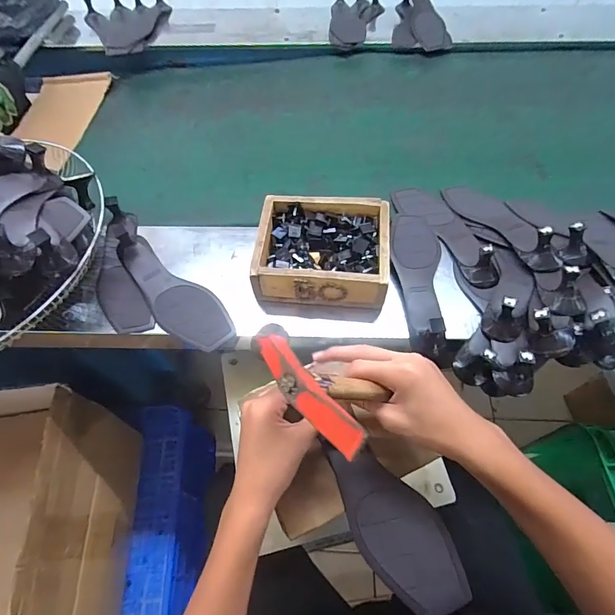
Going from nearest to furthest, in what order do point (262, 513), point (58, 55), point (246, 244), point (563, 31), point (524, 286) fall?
point (262, 513) → point (524, 286) → point (246, 244) → point (563, 31) → point (58, 55)

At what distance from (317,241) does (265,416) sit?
295mm

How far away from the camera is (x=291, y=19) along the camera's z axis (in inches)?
40.29

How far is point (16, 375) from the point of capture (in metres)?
0.76

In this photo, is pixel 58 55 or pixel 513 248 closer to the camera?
pixel 513 248

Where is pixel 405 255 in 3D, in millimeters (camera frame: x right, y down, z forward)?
(141, -74, 562)

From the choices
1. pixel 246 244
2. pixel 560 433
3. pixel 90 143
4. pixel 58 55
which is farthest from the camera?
pixel 58 55

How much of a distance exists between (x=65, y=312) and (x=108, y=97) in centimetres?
64.4

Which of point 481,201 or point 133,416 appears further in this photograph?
point 133,416

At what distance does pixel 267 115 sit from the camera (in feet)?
2.89

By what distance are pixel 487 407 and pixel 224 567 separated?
43.84 inches

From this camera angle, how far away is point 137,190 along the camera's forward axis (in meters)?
0.73

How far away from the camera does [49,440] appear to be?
0.62 metres

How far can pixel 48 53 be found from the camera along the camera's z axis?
1.03 m

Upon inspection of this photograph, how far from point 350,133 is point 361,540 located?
0.74 m

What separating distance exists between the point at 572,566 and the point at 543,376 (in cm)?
113.2

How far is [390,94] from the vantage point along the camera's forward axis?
87.3 cm

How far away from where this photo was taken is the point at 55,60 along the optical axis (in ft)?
3.42

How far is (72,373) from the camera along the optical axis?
2.809ft

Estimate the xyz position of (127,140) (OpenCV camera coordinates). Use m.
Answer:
(-0.380, -0.352, 0.822)

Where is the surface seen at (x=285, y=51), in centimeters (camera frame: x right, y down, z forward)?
(-5.4, -62.7, 95.5)

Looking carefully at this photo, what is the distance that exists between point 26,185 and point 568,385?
1.45 metres

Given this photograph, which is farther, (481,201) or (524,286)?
(481,201)
